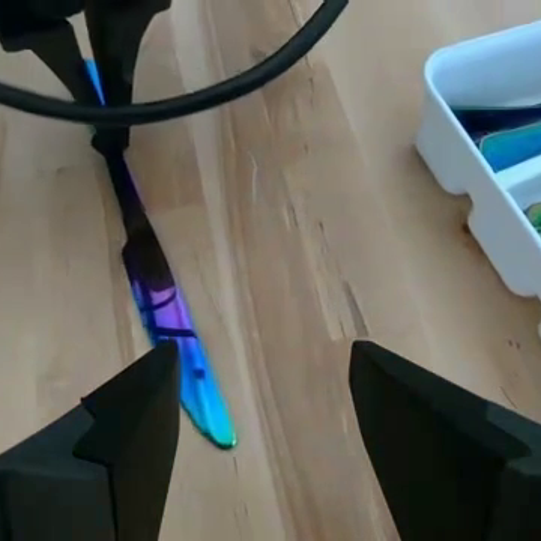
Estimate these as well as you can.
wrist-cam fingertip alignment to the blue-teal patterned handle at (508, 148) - Right 13.2 cm and up 3.0 cm
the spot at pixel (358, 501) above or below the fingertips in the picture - Below
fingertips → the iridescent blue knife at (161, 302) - 12.4 cm
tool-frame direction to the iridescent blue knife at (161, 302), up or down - Down
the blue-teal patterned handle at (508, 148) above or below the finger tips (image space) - Above
